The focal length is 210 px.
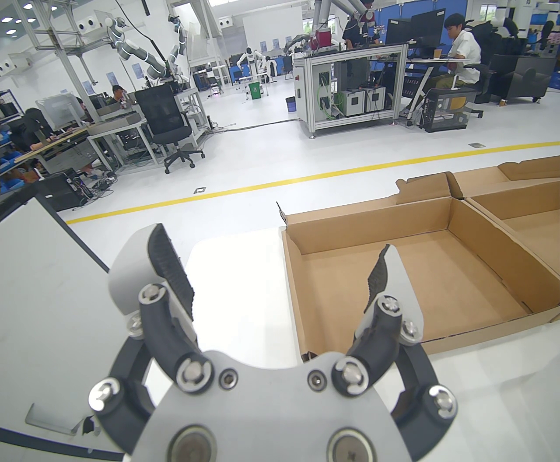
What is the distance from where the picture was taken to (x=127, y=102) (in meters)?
3.280

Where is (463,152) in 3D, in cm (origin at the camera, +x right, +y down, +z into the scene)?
(192.6, -82.2, 198.4)

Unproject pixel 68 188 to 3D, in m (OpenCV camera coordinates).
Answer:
(-2.576, -0.578, 2.490)

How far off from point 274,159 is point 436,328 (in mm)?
2548

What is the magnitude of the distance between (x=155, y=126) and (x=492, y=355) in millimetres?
3521

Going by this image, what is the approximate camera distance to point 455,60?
2.089 metres

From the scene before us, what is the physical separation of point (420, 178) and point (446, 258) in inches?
8.33

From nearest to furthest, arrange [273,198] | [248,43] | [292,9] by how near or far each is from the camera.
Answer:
[273,198], [292,9], [248,43]

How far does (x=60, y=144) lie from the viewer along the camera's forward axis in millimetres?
2831

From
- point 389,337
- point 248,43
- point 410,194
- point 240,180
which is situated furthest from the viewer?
point 248,43

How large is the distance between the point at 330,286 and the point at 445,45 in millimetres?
3889

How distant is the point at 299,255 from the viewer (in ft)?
1.248

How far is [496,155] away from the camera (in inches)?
73.14

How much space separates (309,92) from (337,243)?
2823mm

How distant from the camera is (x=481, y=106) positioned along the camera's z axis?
2897mm

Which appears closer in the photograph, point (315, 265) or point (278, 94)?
point (315, 265)

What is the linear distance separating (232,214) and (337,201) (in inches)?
35.46

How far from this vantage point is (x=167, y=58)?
10.993 feet

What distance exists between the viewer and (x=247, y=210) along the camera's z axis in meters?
1.853

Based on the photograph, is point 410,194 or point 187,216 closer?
point 410,194

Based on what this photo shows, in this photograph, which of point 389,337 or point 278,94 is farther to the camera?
point 278,94

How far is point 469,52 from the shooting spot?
213.4 centimetres

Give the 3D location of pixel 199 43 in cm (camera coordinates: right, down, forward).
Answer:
(-185.4, -481.7, 500.7)
